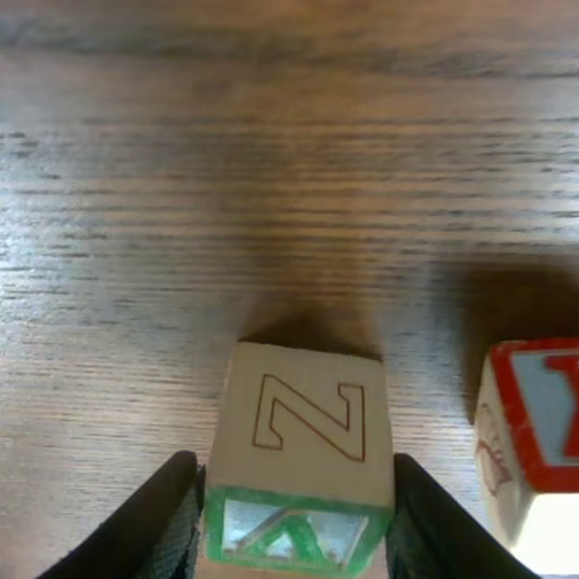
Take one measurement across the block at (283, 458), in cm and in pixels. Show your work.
Actual size: about 2.8 cm
Edge pixels: (213, 450), (392, 472)
Size in the image = sqrt((392 - 213)^2 + (472 - 450)^2) = 180 px
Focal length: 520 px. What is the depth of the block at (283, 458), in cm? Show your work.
Depth = focal length * actual size / size in the image = 520 * 2.8 / 180 = 8.1 cm
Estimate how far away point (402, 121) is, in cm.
6.9
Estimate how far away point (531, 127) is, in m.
0.068
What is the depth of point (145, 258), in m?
0.089
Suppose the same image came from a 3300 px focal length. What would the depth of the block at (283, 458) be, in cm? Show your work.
Depth = focal length * actual size / size in the image = 3300 * 2.8 / 180 = 51.3 cm
